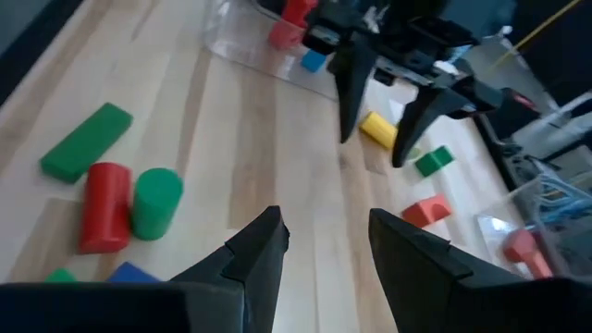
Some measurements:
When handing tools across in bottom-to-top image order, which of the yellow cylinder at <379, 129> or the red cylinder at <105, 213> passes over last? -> The yellow cylinder.
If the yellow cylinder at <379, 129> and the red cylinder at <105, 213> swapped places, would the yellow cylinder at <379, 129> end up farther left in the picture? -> Yes.
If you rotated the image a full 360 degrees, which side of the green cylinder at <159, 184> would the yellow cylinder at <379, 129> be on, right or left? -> Right.
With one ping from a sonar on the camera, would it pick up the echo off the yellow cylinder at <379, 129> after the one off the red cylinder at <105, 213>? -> Yes.
